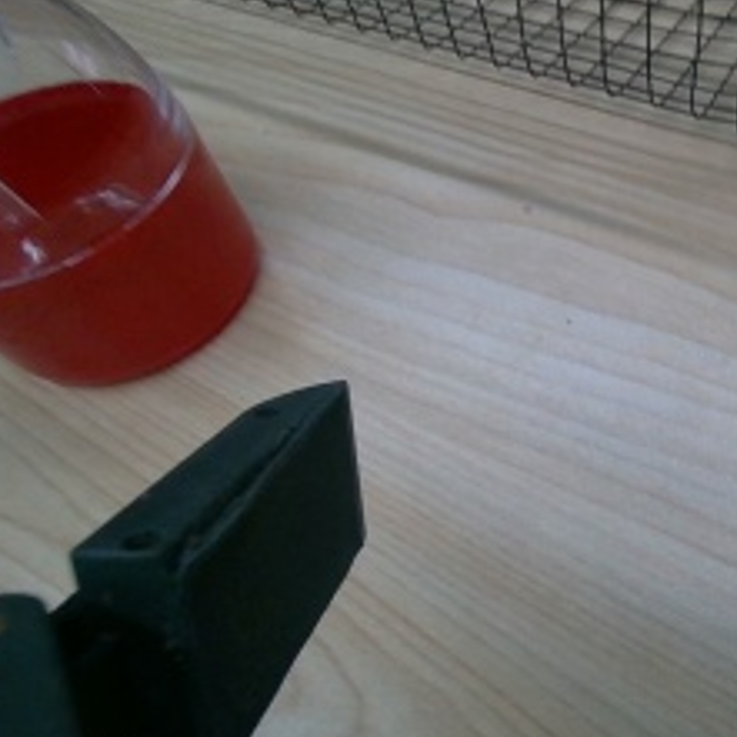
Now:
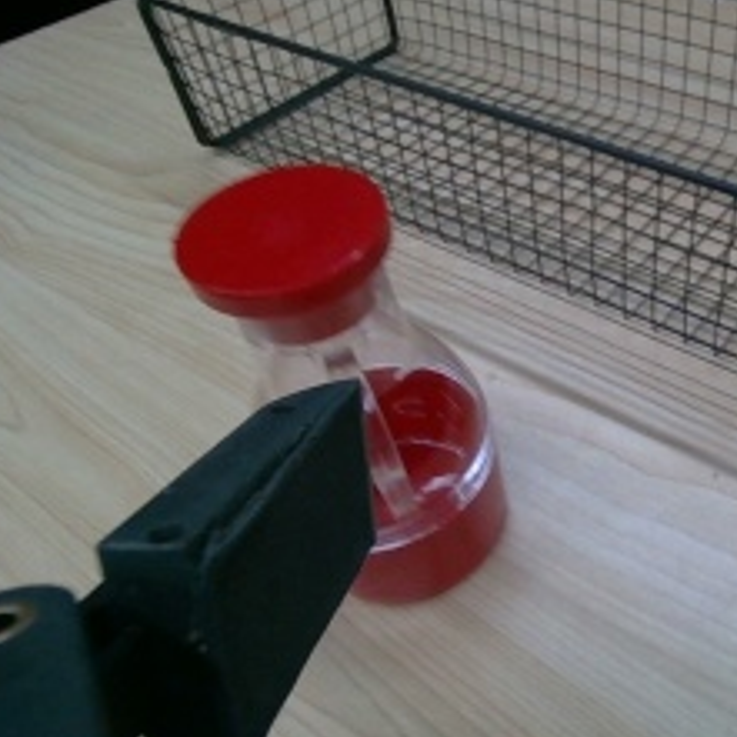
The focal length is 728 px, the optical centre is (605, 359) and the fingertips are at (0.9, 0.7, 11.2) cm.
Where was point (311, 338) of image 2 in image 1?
out of view
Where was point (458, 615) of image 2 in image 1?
[188, 391]
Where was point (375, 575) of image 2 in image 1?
[38, 336]
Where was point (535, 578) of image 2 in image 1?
[289, 342]
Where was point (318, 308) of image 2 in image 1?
out of view
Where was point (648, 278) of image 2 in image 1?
[437, 3]
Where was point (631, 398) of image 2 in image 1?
[433, 138]
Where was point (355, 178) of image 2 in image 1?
out of view
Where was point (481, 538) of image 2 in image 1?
[210, 296]
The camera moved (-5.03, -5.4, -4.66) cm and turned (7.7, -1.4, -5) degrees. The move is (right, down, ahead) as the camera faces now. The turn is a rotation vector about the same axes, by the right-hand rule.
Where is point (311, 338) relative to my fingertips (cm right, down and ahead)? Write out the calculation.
Same point in image 1: out of view, so can't triangulate
Depth by eye ≈ 14.5 cm
Right of the camera = (x - centre x) · depth / focal length = (311 - 605) · 14.5 / 728 = -5.9 cm
Down from the camera = (y - centre y) · depth / focal length = (338 - 359) · 14.5 / 728 = -0.4 cm
From the fingertips = (right, down, depth) - fingertips = (-5.9, -0.4, 14.5) - (0.9, 0.7, 11.2) = (-6.8, -1.1, 3.3) cm
Is that point where the fingertips would close? no
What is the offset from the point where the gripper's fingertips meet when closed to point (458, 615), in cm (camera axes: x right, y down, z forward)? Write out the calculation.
Same point in image 1: (188, 391)
Lens distortion: small
Without the rotation = (188, 391) rotated by (-7.7, 1.4, 5) degrees = (201, 453)
Parallax in x = 201 - 458 = -257 px
Pixels from centre = 201 - 605 = -404 px
Depth = (focal length · move right - pixels from centre · move ahead) / parallax = (728 · (-5.03) - (-404) · (-4.66)) / (-257) = (-3661.84 - 1882.64) / (-257) = -5544.48 / (-257) = 21.6 cm
Right of the camera = (x - centre x) · depth / focal length = (458 - 605) · 21.6 / 728 = -4.4 cm
Down from the camera = (y - centre y) · depth / focal length = (615 - 359) · 21.6 / 728 = 7.6 cm
From the fingertips = (right, down, depth) - fingertips = (-4.4, 7.6, 21.6) - (0.9, 0.7, 11.2) = (-5.3, 6.9, 10.4) cm
Is that point where the fingertips would close? no
